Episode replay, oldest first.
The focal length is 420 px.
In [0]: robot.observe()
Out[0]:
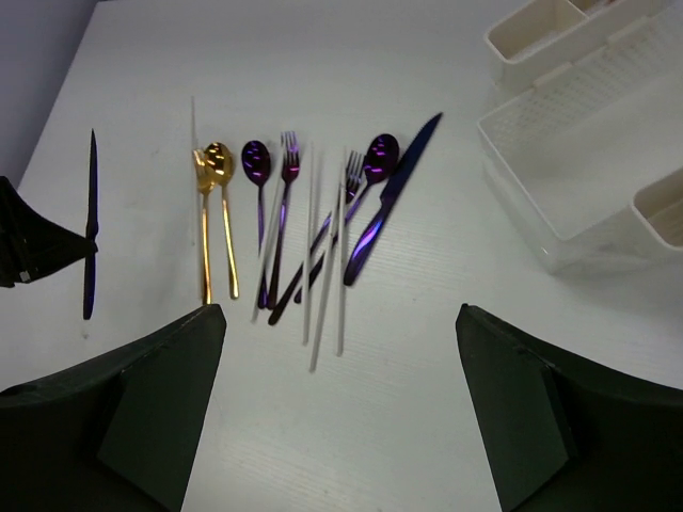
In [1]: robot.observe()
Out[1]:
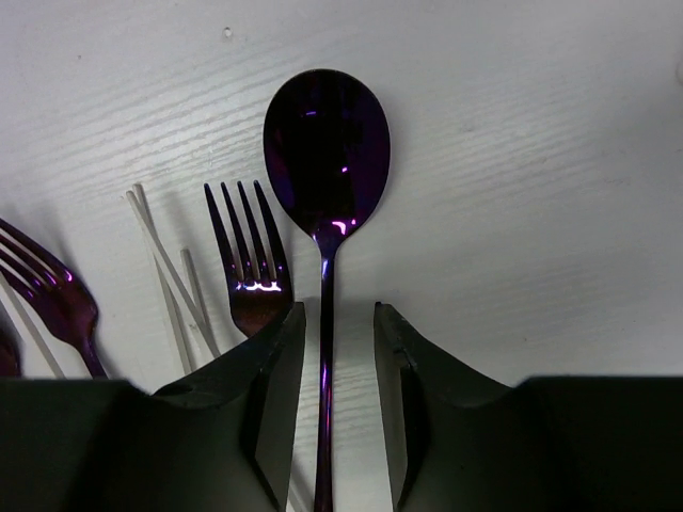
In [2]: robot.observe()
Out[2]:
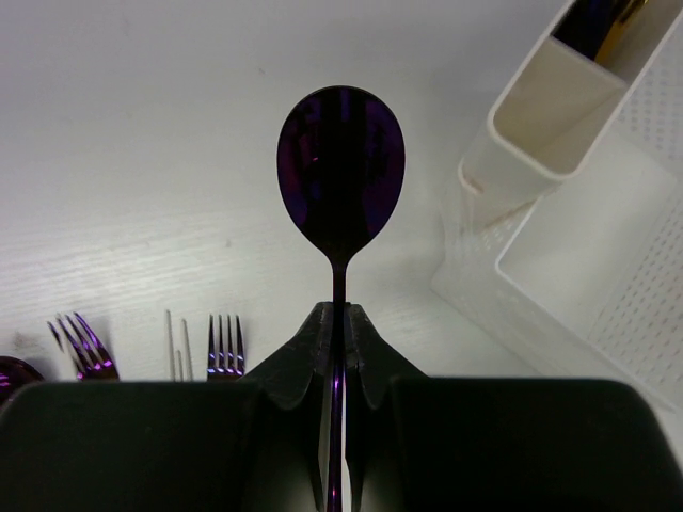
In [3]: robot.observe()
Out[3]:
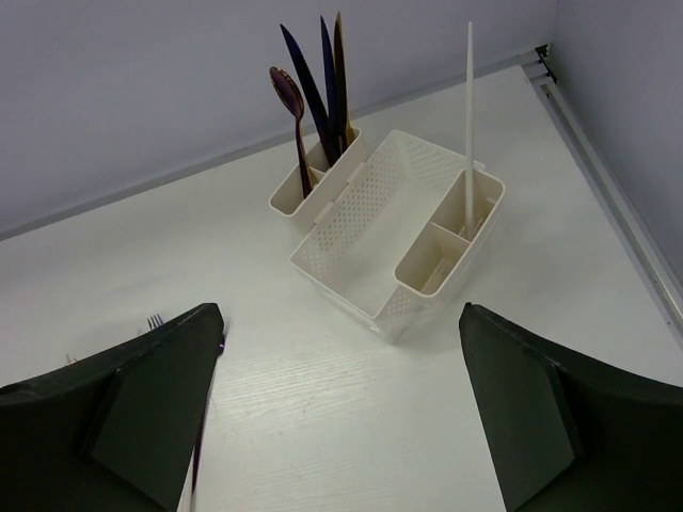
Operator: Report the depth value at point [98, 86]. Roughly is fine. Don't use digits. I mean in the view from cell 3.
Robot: Five hundred seventy-two millimetres.
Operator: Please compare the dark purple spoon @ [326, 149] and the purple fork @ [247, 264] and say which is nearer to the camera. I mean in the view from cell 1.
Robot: The dark purple spoon.
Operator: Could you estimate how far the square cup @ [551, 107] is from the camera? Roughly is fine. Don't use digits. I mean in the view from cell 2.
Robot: Two hundred eleven millimetres.
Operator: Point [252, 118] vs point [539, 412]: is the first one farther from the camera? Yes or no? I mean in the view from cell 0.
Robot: Yes.
